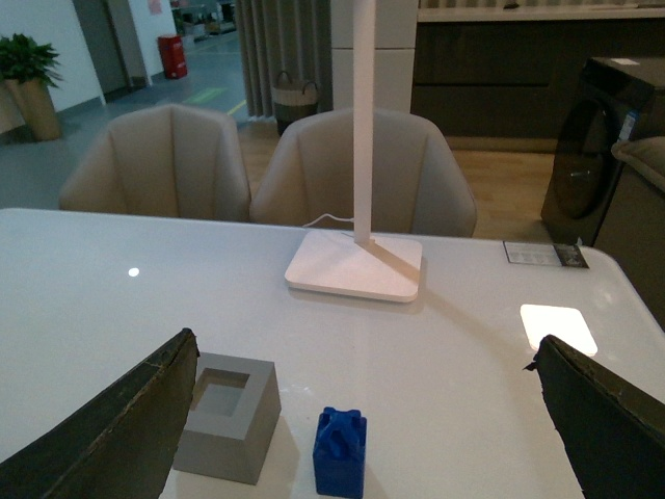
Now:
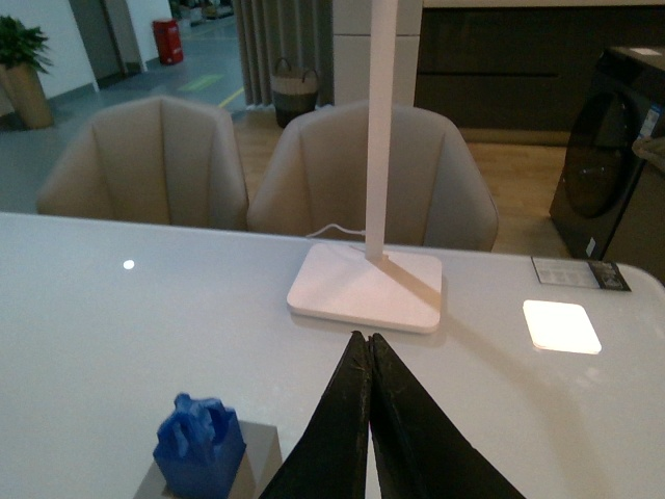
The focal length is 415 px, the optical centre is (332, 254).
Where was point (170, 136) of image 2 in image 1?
[180, 140]
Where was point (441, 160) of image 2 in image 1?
[424, 158]
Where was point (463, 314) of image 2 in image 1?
[440, 288]
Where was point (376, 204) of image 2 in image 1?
[362, 192]
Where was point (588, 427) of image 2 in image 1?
hidden
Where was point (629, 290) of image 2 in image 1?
[587, 267]
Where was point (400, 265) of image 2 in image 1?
[385, 248]
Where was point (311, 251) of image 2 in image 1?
[306, 237]
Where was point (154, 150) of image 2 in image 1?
[165, 152]
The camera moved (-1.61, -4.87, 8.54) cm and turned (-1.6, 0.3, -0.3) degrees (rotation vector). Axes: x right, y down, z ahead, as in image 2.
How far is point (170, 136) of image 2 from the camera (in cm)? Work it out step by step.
Match in image 1: (180, 140)
Lens distortion: small
Corrected for the turn = (180, 140) rotated by (1.6, -0.3, 0.3) degrees = (177, 126)
Shift in y = 126 − 136 = -10 px
Pixels from centre = 126 − 254 = -128 px
Depth = (focal length × move down − pixels from centre × move ahead) ÷ shift = (415 × (-4.87) − (-128) × 8.54) ÷ (-10) = (-2021.05 − (-1093.12)) ÷ (-10) = -927.93 ÷ (-10) = 92.8 cm
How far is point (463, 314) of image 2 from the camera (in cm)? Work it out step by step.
Match in image 1: (440, 288)
Lens distortion: small
Corrected for the turn = (440, 288) rotated by (1.6, -0.3, 0.3) degrees = (437, 277)
Shift in y = 277 − 314 = -37 px
Pixels from centre = 277 − 254 = 23 px
Depth = (focal length × move down − pixels from centre × move ahead) ÷ shift = (415 × (-4.87) − 23 × 8.54) ÷ (-37) = (-2021.05 − 196.42) ÷ (-37) = -2217.47 ÷ (-37) = 59.9 cm
